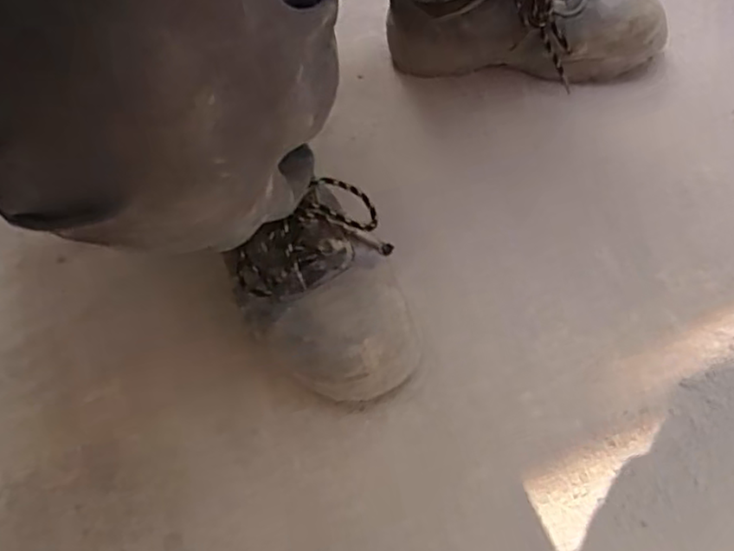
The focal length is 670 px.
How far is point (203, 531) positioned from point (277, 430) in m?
0.079

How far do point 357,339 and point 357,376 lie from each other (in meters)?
0.027

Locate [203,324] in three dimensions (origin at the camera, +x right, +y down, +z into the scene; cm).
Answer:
(-12.9, 4.0, 58.5)

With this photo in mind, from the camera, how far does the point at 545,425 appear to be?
452 millimetres

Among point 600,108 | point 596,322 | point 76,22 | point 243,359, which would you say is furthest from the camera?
point 600,108

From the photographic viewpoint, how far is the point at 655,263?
51.1cm

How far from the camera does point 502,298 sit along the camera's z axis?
52.1 cm

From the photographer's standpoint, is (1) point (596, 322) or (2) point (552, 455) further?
(1) point (596, 322)

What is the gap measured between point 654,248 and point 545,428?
0.609 feet

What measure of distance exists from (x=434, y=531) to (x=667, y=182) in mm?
357

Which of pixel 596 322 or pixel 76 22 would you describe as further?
pixel 596 322

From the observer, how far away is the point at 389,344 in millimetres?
463

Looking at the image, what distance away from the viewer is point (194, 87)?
17.8cm

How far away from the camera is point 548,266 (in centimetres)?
53.8

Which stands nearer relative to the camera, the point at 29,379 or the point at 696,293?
the point at 696,293

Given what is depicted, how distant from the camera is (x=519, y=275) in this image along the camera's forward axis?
534mm

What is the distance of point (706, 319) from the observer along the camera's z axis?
467mm

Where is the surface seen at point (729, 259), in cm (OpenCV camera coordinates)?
(28.9, -1.2, 48.9)

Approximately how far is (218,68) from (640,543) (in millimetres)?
374

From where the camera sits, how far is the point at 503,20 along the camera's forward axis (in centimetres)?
60.4

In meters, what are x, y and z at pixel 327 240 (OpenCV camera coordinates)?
(-0.025, -0.026, 0.500)

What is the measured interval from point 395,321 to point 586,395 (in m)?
0.146

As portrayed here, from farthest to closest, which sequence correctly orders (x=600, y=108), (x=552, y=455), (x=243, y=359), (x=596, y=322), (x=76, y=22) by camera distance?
1. (x=600, y=108)
2. (x=243, y=359)
3. (x=596, y=322)
4. (x=552, y=455)
5. (x=76, y=22)
